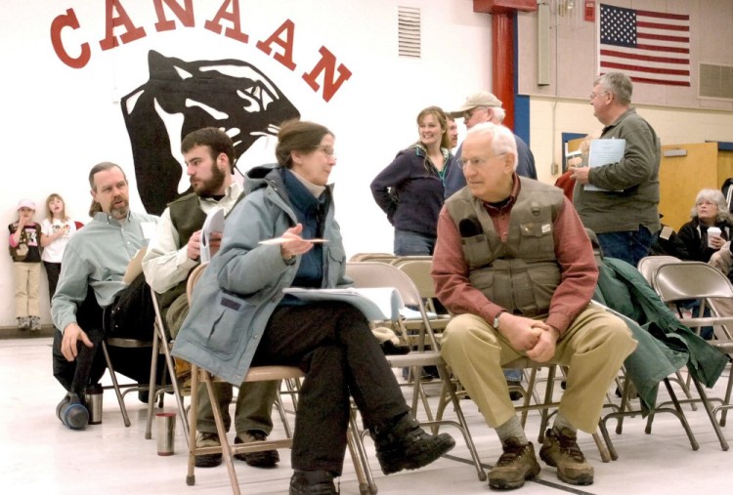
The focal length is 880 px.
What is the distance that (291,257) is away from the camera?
2.66m

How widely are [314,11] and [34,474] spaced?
7170 millimetres

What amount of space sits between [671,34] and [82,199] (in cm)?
752

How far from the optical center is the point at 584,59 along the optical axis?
10750 millimetres

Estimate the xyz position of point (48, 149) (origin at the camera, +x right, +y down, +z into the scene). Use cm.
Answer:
(-302, -93, 841)

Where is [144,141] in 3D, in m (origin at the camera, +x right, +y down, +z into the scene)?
(-2.18, -1.05, 8.68)

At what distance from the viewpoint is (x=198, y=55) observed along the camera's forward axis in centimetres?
894

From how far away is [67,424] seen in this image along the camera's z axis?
398cm

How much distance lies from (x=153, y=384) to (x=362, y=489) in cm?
137

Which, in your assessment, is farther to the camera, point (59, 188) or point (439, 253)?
point (59, 188)

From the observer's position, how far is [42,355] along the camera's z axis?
6.97 metres

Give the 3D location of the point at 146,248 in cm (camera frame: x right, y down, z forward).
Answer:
(-100, 0, 401)

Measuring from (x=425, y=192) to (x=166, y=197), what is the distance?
4249mm

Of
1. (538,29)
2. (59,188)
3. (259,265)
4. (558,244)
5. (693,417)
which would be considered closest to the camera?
(259,265)

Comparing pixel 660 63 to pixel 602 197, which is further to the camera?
pixel 660 63

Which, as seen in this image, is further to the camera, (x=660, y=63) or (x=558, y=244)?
(x=660, y=63)

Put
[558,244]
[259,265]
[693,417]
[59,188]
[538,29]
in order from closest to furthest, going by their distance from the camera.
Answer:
[259,265]
[558,244]
[693,417]
[59,188]
[538,29]

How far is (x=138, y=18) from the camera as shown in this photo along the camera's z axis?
869 centimetres

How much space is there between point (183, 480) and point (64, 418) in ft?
3.96

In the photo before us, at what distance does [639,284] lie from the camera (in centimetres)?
364

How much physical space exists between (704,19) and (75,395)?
10.1 metres

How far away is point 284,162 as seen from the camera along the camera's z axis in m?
2.99

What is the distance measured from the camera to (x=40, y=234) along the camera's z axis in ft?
27.4
